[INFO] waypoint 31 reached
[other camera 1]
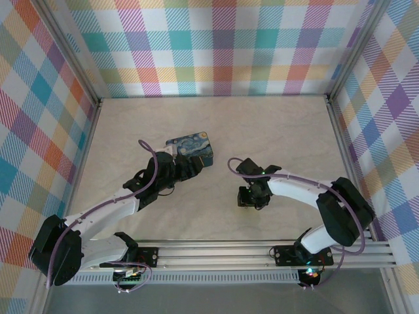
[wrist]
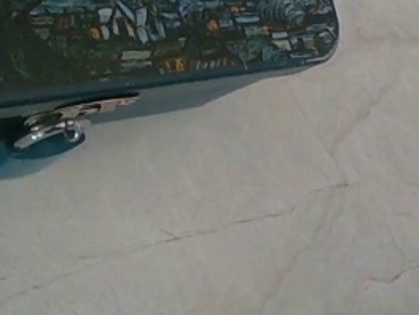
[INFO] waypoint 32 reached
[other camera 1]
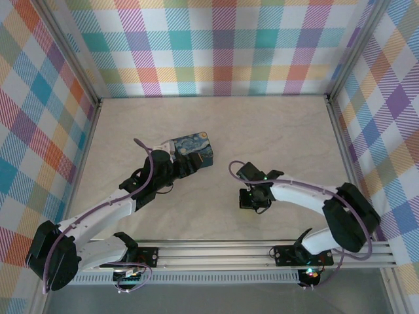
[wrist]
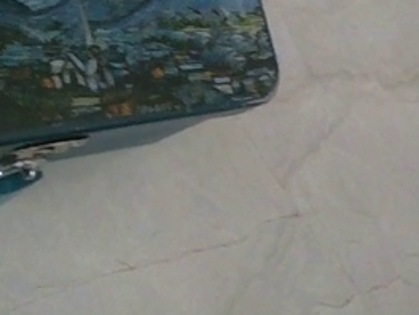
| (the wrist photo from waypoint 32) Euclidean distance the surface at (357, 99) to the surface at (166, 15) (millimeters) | 195 |
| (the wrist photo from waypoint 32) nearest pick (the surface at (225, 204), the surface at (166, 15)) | surface at (166, 15) |
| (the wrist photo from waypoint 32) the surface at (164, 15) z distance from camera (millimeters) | 202 |
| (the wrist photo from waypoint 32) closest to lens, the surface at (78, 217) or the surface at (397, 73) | surface at (78, 217) |
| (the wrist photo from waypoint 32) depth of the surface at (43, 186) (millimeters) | 248 |
